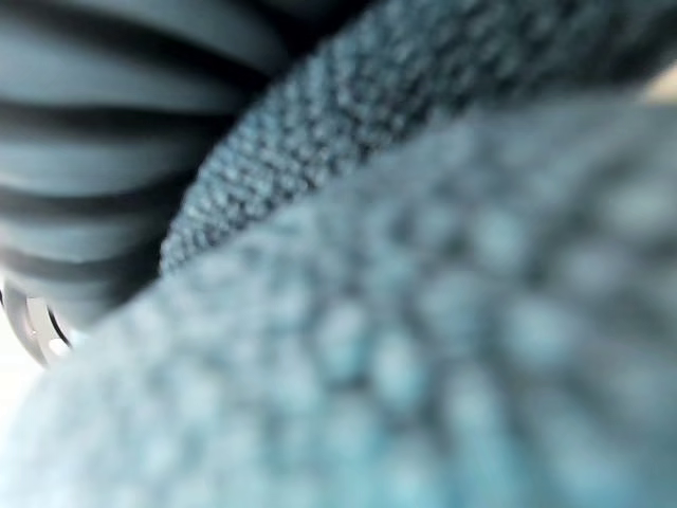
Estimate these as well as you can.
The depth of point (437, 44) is 71 millimeters.
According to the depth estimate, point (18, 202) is 86 millimeters from the camera.
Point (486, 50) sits 69 millimeters from the camera.
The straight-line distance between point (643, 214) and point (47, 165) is 156 millimeters.
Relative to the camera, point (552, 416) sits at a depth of 60 millimeters.
